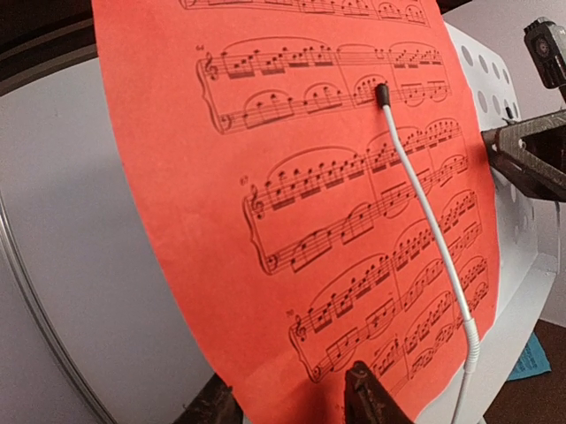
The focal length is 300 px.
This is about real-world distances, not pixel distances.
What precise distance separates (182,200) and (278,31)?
0.239ft

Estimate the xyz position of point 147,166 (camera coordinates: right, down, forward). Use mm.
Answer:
(-40, -15, 76)

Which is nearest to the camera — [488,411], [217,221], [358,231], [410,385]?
[217,221]

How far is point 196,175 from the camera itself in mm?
83

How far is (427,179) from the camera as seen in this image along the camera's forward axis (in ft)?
0.461

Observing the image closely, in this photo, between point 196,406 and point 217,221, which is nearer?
point 196,406

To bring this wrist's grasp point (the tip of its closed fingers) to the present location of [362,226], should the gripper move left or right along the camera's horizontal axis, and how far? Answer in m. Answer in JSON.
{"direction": "right", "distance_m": 0.027}

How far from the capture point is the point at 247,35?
9.0 centimetres

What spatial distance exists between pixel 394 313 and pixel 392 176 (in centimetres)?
6.1

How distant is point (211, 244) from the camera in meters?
0.085

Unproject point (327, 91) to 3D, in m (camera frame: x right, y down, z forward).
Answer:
(0.015, -0.051, 0.109)

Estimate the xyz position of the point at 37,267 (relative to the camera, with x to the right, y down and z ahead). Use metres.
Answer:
(-0.531, 0.096, 0.464)

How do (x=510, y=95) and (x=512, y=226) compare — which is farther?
(x=510, y=95)

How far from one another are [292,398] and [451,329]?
0.115 m

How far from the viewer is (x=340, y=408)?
108 mm

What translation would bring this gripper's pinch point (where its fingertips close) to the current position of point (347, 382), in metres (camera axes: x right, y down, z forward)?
(0.017, -0.002, -0.009)

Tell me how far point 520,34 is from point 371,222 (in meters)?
0.823

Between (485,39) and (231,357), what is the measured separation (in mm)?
926

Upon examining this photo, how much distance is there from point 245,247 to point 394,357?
9.3 cm

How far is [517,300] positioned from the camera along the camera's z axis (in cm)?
21.8

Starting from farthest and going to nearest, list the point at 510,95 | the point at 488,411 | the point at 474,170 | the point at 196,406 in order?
the point at 488,411 → the point at 510,95 → the point at 474,170 → the point at 196,406

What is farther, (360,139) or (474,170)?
(474,170)

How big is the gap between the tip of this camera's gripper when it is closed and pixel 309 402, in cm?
1.7

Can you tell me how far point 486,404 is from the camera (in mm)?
132

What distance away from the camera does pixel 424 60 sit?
0.149m

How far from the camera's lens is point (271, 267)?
92mm

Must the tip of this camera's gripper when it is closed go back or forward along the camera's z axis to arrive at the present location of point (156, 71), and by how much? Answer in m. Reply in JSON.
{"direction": "back", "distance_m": 0.018}
